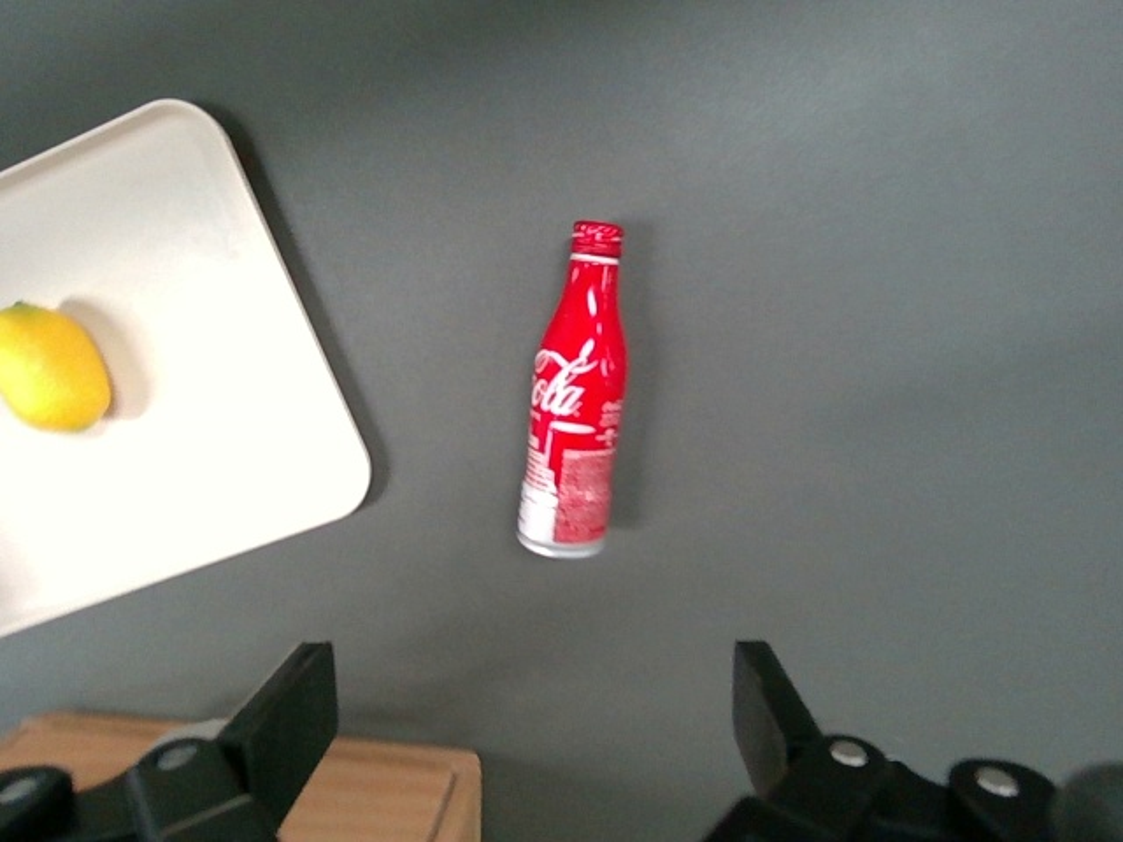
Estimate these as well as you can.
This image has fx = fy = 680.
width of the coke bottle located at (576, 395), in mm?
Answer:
49 mm
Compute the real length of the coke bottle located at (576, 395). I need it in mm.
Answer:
183 mm
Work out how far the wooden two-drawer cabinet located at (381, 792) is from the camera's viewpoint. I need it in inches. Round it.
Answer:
17 in
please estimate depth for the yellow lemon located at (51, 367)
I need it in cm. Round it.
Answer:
39 cm
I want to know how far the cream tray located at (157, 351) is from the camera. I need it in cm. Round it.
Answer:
42 cm
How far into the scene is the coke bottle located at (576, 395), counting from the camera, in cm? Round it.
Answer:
35 cm
